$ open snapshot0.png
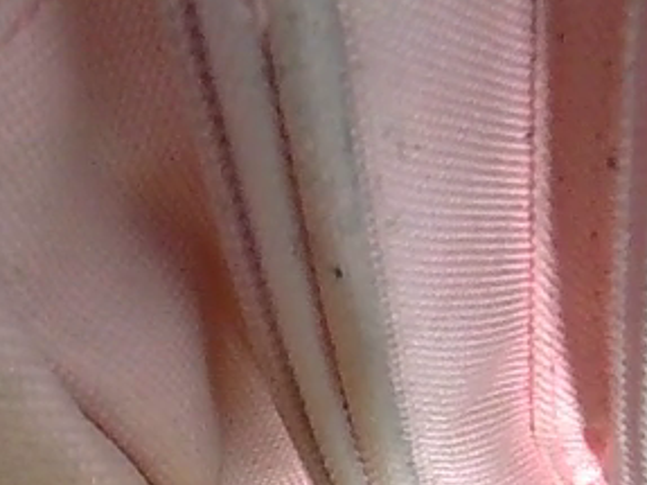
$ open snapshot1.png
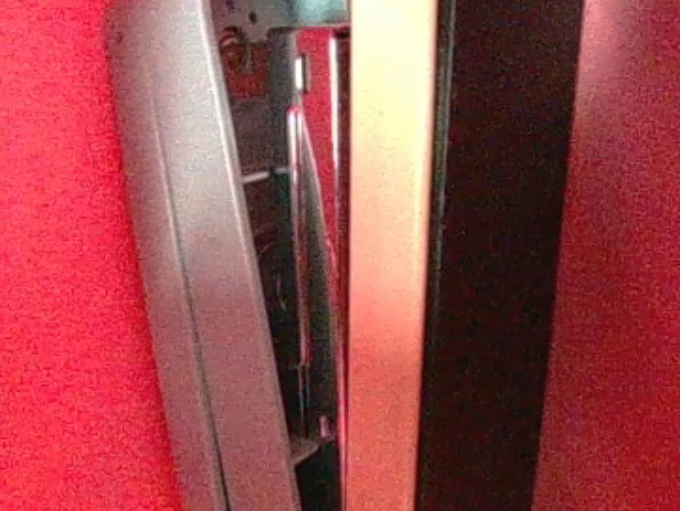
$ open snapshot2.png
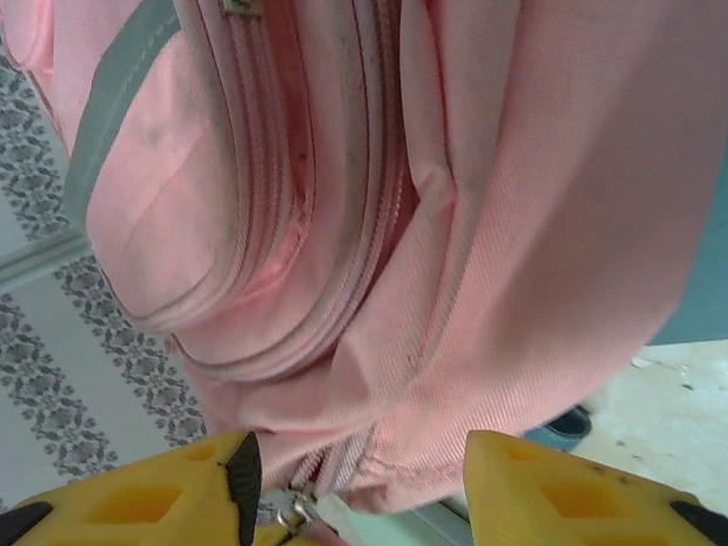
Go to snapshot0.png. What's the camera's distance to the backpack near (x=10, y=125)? 6.5 centimetres
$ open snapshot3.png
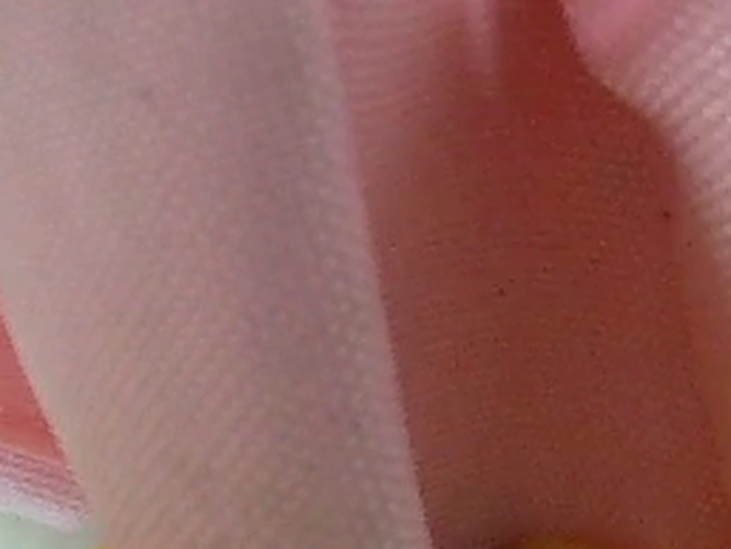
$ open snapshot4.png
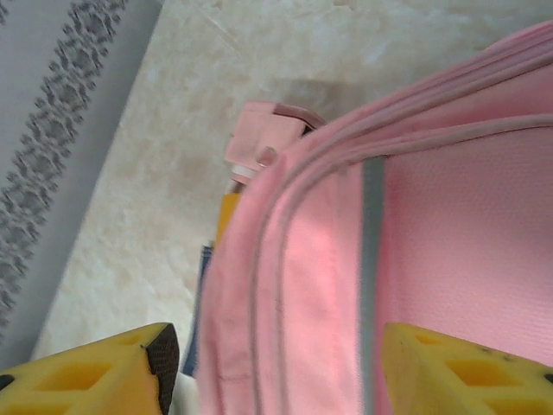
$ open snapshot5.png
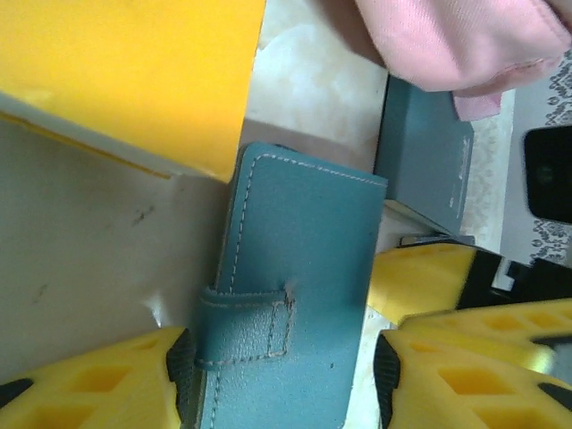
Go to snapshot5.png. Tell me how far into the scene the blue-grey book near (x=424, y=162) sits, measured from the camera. 20.5 centimetres
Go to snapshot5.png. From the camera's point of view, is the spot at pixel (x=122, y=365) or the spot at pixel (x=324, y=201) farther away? the spot at pixel (x=324, y=201)
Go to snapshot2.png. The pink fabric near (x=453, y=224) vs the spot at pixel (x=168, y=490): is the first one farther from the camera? yep
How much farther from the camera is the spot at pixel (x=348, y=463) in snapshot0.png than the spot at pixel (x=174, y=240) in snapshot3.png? 3.4 centimetres
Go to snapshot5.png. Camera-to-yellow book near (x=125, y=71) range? 5.5 centimetres
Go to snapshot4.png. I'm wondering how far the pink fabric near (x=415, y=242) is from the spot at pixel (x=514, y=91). 7.2 centimetres
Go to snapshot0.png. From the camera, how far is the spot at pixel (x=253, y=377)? 9.4 centimetres
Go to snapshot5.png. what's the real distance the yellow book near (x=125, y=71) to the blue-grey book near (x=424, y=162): 18.5 centimetres
